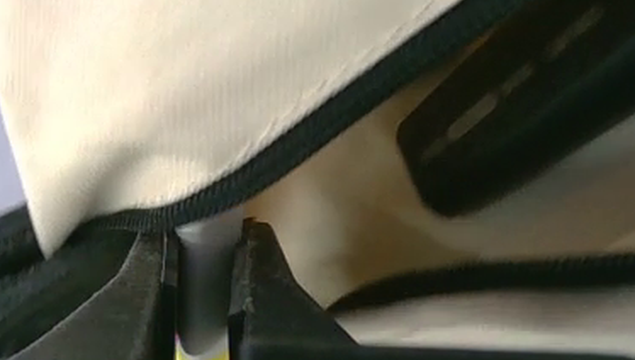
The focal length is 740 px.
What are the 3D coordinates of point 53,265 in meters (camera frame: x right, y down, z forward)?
(-0.051, 0.017, 0.139)

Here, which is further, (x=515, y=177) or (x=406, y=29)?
(x=515, y=177)

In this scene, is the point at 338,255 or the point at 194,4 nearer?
the point at 194,4

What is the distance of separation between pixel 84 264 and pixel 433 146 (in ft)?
0.245

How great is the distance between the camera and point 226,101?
0.365ft

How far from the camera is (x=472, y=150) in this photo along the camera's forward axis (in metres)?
0.148

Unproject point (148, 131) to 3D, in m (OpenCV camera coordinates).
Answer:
(-0.027, -0.008, 0.115)

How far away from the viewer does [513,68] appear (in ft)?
0.457

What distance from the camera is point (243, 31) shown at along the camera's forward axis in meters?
0.106

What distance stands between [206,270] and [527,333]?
0.247ft

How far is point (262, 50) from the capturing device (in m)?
0.107

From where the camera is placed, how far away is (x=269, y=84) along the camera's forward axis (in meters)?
0.110

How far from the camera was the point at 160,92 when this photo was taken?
0.111 meters

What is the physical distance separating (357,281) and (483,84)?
0.178ft

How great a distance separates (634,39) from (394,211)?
6.5 cm

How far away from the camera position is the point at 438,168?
156 mm

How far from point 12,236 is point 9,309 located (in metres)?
0.015

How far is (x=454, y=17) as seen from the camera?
100 millimetres

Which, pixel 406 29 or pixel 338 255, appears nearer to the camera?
pixel 406 29

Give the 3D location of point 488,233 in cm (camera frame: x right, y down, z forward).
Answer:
(3.6, 1.1, 16.2)
